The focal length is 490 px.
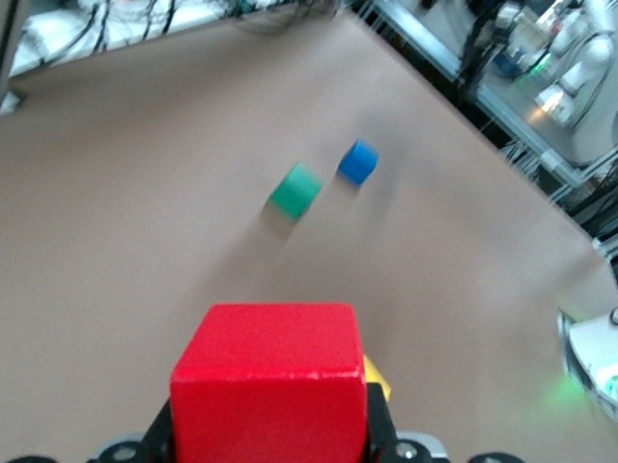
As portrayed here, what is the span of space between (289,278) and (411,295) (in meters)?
0.234

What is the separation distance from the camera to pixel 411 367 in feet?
2.127

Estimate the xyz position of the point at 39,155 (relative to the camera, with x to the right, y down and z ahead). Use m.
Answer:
(-0.286, -0.081, 0.507)

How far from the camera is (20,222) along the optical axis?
448 mm

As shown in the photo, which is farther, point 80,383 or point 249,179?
point 249,179

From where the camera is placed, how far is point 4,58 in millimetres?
443

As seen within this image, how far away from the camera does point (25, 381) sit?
0.371 m

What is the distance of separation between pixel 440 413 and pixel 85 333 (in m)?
0.442

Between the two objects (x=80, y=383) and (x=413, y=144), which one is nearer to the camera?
(x=80, y=383)

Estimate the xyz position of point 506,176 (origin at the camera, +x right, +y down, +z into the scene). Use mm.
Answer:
(590, -165, 1442)

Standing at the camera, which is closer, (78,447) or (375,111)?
(78,447)

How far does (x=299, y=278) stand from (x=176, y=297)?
17.9cm

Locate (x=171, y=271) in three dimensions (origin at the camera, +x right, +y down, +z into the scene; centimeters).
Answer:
(-14.7, 4.3, 51.8)

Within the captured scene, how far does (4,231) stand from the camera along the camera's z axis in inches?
17.09

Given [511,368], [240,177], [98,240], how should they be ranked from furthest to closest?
[511,368], [240,177], [98,240]

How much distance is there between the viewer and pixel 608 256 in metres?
1.639

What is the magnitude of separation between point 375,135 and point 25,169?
28.65 inches

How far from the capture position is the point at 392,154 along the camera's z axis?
3.433ft

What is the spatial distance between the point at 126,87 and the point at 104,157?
5.97 inches

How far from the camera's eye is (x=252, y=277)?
581 millimetres

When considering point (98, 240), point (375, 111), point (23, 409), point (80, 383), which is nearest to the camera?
point (23, 409)

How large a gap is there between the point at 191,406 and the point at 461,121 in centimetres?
154.5

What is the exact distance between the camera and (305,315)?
14.9 cm
